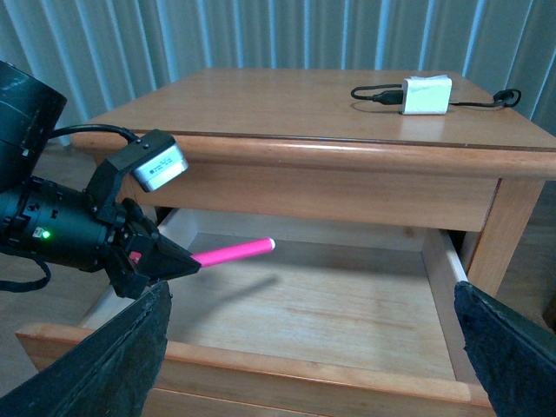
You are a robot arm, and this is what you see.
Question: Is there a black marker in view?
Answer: no

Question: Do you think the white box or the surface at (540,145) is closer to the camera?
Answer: the surface at (540,145)

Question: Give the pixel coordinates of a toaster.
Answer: not in this picture

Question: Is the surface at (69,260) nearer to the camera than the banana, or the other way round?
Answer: no banana in view

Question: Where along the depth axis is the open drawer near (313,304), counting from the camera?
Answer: 16.1 in

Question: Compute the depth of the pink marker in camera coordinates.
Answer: 13.8 in

